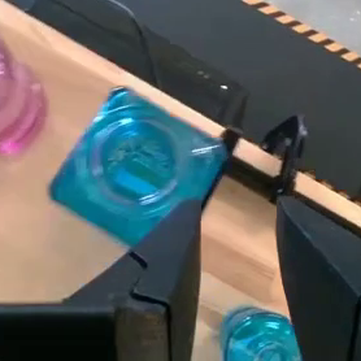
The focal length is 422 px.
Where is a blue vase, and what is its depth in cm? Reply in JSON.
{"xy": [139, 163], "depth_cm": 18.6}
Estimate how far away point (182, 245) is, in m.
0.075
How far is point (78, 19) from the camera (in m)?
0.832
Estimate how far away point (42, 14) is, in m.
0.824
